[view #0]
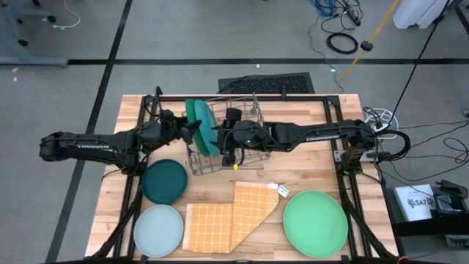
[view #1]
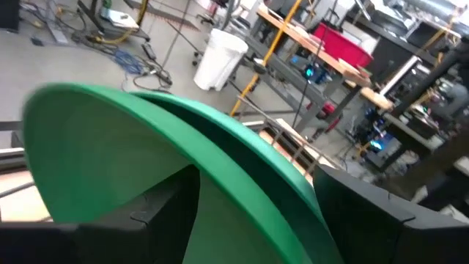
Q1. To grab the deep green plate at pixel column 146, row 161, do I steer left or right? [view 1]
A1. left

